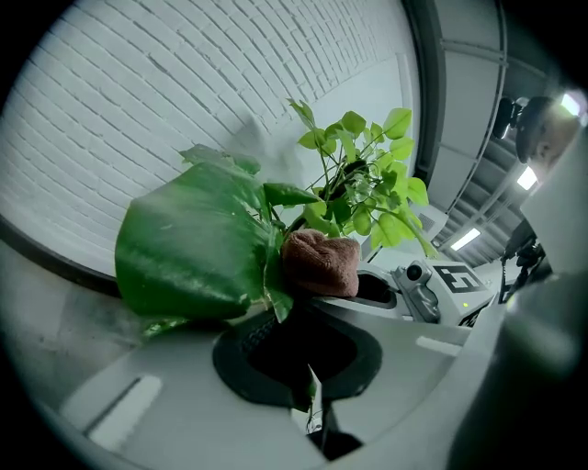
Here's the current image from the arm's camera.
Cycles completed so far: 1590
<question>The cloth @ (322, 262): more than 50mm from the lens or not? Reply YES or NO.</question>
<answer>YES.</answer>
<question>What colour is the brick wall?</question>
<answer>White or pale grey</answer>
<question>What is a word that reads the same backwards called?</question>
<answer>A word that reads the same backwards is called a palindrome.</answer>
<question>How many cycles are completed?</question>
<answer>1590 cycles have been completed so far.</answer>
<question>how far is it the cloth @ (322, 262) to the spot at pixel (284, 176)
Reply in plain English.</question>
<answer>Looks like 705mm.</answer>
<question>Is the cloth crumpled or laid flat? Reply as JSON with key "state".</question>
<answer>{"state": "crumpled"}</answer>
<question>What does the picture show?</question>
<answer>A fisheye view shows a black gripper near a crumpled brown cloth and green leafy plants, with a white brick wall behind them.</answer>
<question>Straight-line distance, the spot at pixel (302, 195) to the spot at pixel (349, 152)? Reply in plain English.</question>
<answer>267mm</answer>
<question>does the spot at pixel (349, 152) exceed 200mm in distance from the camera
Reply YES or NO.</question>
<answer>YES.</answer>
